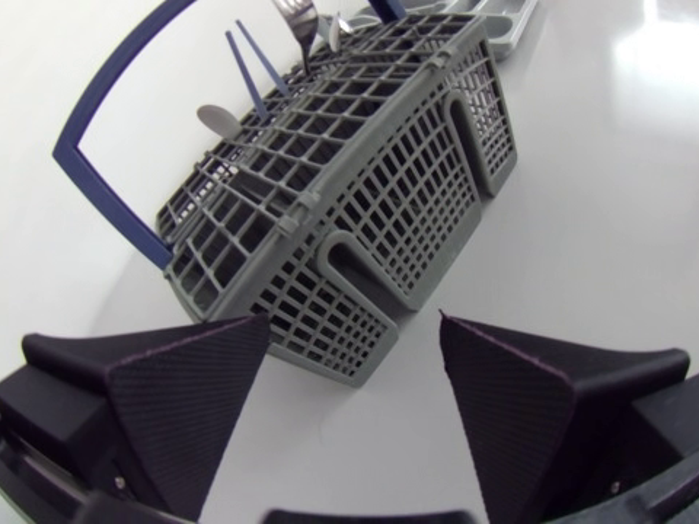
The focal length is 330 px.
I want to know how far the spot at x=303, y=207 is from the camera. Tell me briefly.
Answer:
Roughly 127 mm from the viewpoint.
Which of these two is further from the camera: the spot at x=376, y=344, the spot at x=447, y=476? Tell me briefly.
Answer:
Farther: the spot at x=376, y=344
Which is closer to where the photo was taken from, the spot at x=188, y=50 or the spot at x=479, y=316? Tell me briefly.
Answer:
Going with the spot at x=479, y=316.
